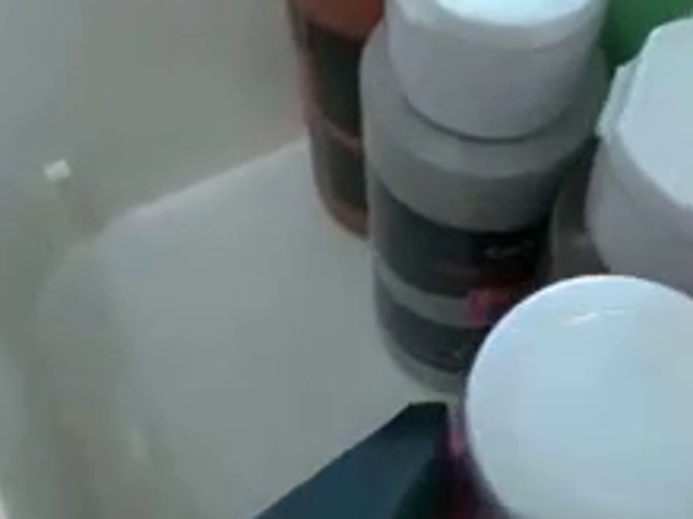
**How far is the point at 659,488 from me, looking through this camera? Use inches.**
3.3 in

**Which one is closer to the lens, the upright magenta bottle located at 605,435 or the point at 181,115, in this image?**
The upright magenta bottle located at 605,435

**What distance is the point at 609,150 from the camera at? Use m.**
0.107 m

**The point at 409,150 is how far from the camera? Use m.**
0.134 m

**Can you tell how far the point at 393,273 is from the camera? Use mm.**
164 mm

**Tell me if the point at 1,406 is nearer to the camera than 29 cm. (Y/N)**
Y

